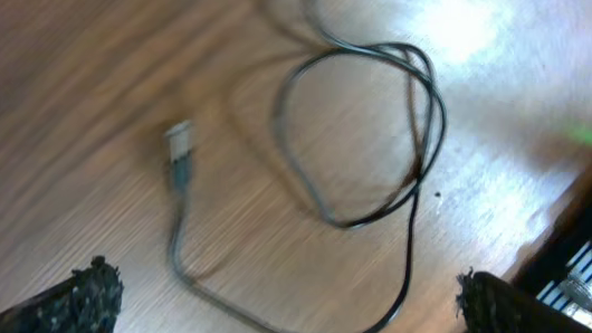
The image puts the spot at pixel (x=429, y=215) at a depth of 253 mm.
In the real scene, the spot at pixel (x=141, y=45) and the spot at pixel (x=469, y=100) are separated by 193 mm, point to point.
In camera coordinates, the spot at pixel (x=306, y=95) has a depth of 186 mm.
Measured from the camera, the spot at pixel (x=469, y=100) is 230 mm away.
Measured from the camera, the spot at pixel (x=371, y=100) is 202 mm away.
